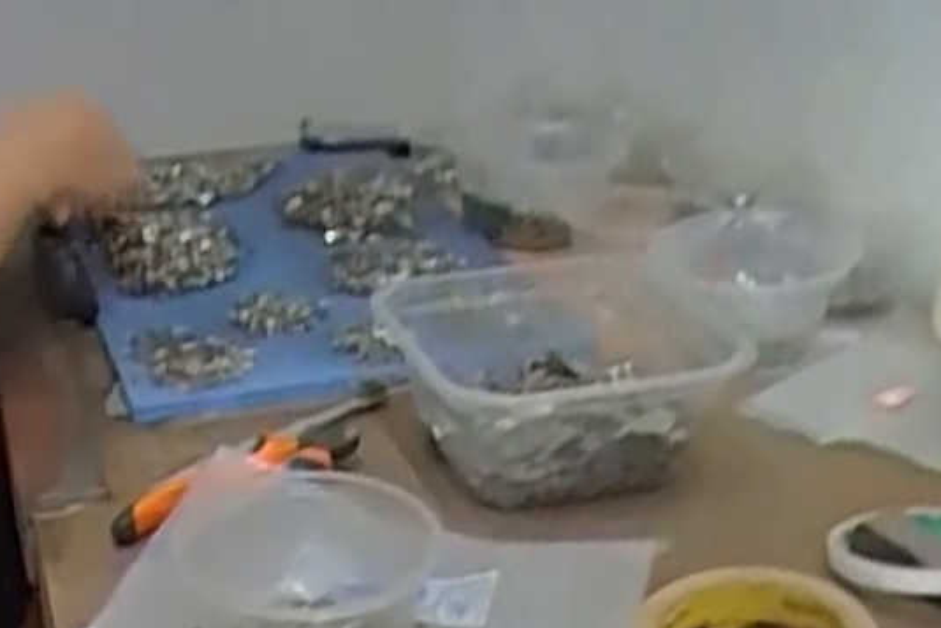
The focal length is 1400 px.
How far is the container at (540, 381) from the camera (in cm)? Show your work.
Edge pixels: (413, 400), (756, 350)
Real span: about 20.1 cm
Span in pixels = sqrt((756 - 413)^2 + (400 - 350)^2) = 347 px
Depth = focal length * real span / span in pixels = 1400 * 20.1 / 347 = 81.1 cm
